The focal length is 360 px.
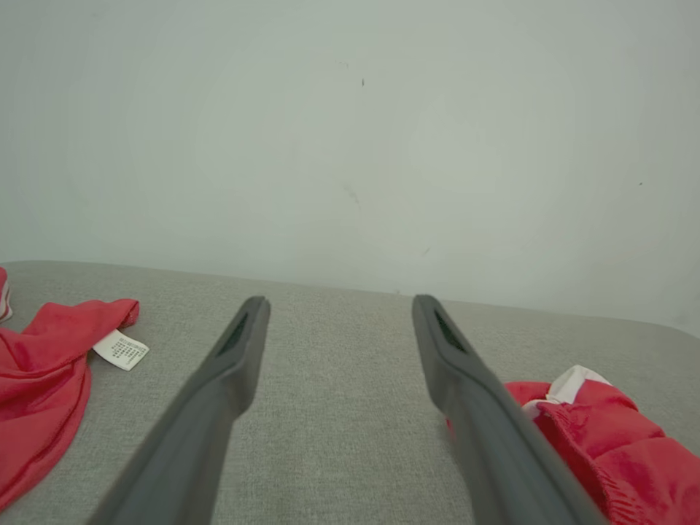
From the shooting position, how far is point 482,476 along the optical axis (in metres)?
0.062

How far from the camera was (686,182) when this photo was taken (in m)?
0.720

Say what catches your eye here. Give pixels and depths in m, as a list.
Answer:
- folded red garment (624, 452): 0.204 m

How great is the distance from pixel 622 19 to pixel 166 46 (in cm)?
69.8

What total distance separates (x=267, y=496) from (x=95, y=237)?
21.23 inches

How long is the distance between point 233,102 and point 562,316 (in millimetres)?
563

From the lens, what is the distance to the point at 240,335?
3.46 inches

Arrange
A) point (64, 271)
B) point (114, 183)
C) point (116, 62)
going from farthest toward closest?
point (114, 183)
point (116, 62)
point (64, 271)

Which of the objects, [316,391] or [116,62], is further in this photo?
[116,62]

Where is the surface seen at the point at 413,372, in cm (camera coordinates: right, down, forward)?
(5.4, 9.4, 30.2)

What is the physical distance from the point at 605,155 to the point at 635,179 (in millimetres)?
93

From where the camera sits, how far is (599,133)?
0.647 m

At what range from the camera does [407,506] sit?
195 mm

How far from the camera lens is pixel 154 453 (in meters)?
0.057

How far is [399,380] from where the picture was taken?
0.287 meters

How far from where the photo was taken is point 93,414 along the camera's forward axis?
0.664 feet

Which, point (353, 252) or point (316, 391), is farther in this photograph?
point (353, 252)

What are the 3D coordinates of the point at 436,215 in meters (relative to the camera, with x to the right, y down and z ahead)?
(0.152, -0.082, 0.644)
